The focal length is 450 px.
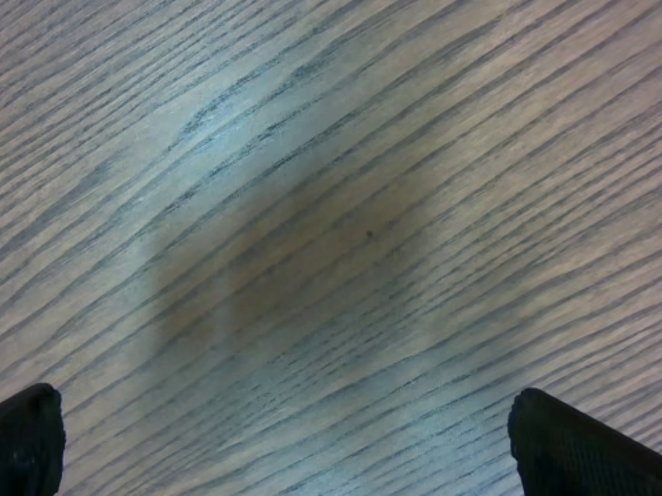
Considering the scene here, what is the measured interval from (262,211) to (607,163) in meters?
0.129

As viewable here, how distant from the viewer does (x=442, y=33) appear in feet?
0.523

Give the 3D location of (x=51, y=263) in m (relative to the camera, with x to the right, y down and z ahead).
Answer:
(-0.105, 0.006, 0.160)

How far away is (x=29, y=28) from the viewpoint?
0.146 m

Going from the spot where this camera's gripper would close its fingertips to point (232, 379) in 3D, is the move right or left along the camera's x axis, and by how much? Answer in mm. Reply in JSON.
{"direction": "left", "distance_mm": 32}

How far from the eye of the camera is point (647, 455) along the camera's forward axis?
0.069m

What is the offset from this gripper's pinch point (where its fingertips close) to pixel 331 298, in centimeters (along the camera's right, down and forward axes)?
(0.8, -1.5, 7.7)

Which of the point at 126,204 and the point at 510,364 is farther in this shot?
the point at 510,364

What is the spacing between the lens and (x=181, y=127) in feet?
0.513

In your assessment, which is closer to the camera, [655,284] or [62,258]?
[62,258]

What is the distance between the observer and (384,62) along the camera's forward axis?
159 mm

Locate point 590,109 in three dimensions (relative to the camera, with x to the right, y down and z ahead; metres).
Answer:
(0.094, -0.050, 0.169)

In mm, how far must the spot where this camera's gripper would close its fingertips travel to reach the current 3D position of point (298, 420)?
92

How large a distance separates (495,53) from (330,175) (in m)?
0.073

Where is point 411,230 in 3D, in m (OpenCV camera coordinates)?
(0.030, -0.006, 0.170)

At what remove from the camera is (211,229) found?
16.4 cm

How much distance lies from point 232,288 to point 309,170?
53 millimetres

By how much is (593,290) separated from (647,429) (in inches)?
2.60

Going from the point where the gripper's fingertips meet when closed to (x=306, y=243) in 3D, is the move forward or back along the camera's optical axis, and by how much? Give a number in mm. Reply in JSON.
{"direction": "forward", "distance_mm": 73}

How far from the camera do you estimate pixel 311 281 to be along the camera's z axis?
17.0 centimetres

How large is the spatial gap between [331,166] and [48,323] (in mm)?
124

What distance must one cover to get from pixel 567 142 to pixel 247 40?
0.121 metres

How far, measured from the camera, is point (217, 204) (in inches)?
6.39

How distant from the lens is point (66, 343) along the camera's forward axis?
16.6 cm
